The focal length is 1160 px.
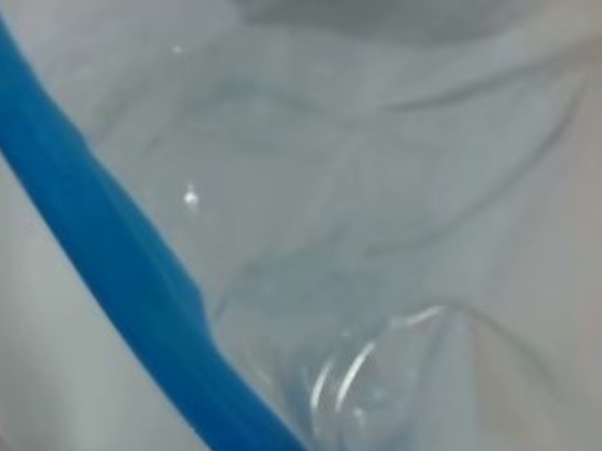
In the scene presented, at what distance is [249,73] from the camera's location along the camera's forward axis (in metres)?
0.42

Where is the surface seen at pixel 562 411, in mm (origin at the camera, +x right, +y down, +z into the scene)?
(73, 52, 323)

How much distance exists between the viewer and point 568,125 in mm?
317

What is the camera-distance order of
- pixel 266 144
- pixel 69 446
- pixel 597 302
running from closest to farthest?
1. pixel 597 302
2. pixel 266 144
3. pixel 69 446

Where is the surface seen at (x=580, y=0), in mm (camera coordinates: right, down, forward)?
(75, -60, 316)

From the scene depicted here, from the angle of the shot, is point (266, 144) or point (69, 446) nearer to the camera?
point (266, 144)

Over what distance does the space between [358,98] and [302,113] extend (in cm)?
2.7

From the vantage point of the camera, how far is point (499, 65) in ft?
1.11

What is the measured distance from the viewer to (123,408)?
53.7 centimetres

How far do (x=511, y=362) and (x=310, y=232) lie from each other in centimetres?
8.9

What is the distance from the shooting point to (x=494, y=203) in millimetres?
337

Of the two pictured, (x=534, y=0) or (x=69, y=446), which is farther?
(x=69, y=446)

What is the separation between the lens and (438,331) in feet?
1.15

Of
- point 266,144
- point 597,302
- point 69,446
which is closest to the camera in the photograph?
point 597,302

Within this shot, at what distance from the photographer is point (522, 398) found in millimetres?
332

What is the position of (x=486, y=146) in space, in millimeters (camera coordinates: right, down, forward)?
(54, -23, 340)

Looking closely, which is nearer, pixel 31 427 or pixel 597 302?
pixel 597 302

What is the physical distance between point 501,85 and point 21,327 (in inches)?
14.35

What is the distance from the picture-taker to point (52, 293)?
1.927 ft

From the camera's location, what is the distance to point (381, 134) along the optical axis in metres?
0.37

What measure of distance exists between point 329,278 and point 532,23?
10.7 cm

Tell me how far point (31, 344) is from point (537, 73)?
1.217ft

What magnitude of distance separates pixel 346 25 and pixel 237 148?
0.212 ft
